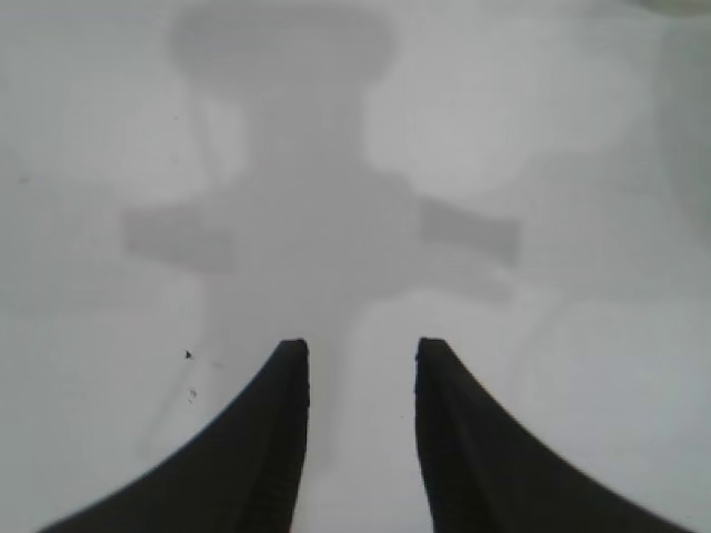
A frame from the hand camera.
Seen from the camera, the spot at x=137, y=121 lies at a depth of 9.9 inches.
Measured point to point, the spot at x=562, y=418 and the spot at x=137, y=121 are 9.3 inches apart.
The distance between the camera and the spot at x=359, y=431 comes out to 11.0 inches.
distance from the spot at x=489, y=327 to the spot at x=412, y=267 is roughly 1.8 inches
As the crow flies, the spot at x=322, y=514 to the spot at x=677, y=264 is 8.1 inches.
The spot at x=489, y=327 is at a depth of 10.4 inches.
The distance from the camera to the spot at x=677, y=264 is 10.0 inches.
